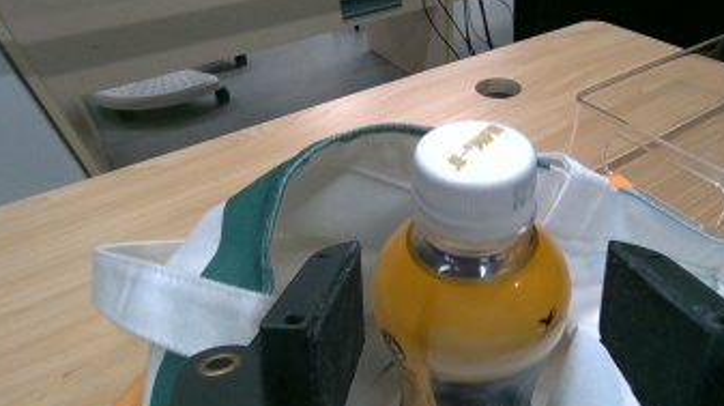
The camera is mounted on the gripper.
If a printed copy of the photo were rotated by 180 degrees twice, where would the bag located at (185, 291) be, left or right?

Left

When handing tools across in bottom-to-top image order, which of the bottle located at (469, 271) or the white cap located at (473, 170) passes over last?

The white cap

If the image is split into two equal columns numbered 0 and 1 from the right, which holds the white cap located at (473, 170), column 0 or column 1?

Column 0

